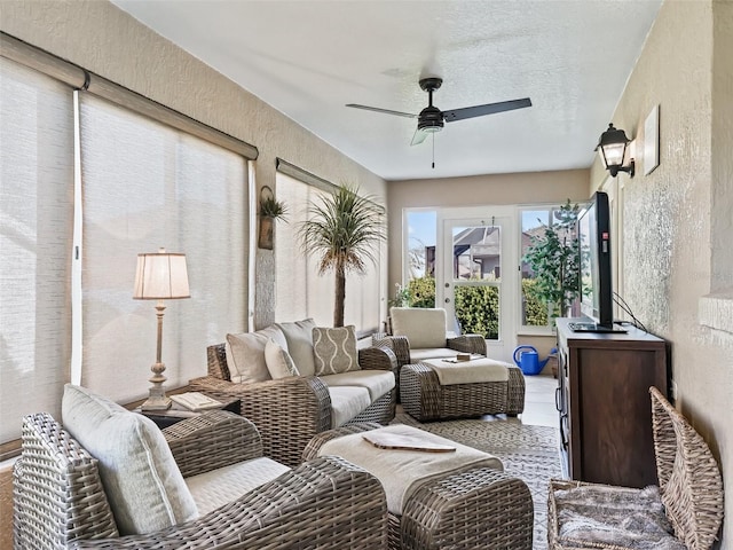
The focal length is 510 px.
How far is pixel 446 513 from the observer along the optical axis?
5.68ft

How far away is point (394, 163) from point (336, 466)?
493cm

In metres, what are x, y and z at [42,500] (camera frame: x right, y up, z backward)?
(-0.83, -0.58, -1.31)

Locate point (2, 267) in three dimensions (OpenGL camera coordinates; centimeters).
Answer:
(-143, 3, -200)

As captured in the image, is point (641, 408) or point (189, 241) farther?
point (189, 241)

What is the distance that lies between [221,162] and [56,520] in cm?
267

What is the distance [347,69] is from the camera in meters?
3.28

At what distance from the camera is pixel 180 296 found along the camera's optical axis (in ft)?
7.97

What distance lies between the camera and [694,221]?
1921mm

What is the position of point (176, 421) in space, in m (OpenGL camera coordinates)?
(-0.86, -0.67, -2.33)

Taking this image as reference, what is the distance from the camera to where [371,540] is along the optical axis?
4.86ft

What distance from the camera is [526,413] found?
4.57 meters

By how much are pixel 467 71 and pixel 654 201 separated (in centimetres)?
143

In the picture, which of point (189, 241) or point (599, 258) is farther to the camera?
point (189, 241)

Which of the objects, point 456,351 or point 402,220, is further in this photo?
point 402,220

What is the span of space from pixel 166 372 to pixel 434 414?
7.27 ft

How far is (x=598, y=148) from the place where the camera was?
3.31 metres

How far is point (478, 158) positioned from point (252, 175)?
117 inches

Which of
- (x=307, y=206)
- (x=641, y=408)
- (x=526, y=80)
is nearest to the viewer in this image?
(x=641, y=408)

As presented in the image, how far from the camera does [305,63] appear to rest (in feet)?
10.5

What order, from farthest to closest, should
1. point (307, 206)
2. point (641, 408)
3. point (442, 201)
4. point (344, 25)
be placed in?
point (442, 201) → point (307, 206) → point (344, 25) → point (641, 408)

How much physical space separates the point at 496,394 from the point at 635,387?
218 centimetres

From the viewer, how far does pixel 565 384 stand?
266cm
